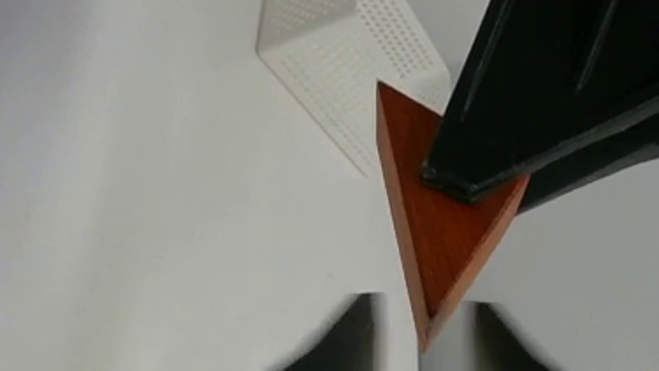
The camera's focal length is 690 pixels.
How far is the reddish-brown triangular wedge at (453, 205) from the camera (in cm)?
14.7
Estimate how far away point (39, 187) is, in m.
0.36
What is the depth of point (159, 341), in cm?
41.0
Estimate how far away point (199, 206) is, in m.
0.48
